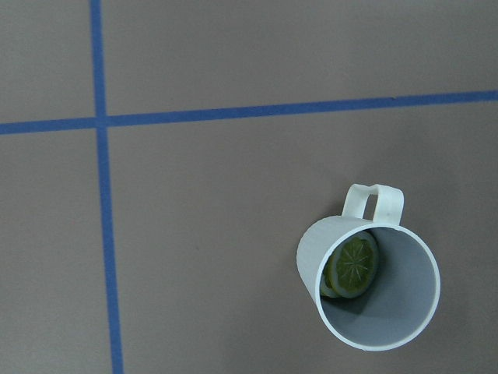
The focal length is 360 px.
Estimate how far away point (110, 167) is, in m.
0.322
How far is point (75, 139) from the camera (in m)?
0.321
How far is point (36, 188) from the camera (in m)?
0.320
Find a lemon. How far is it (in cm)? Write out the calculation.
Pixel: (353, 264)
Edges: (335, 293), (372, 236)
Size in the image = √((372 - 335)² + (293 - 236)²) = 68 px
Actual size ≈ 5.8 cm
Depth = focal length × actual size / size in the image = 360 × 5.8 / 68 = 30.7 cm
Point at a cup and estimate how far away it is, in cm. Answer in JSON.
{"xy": [381, 319], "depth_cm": 27.4}
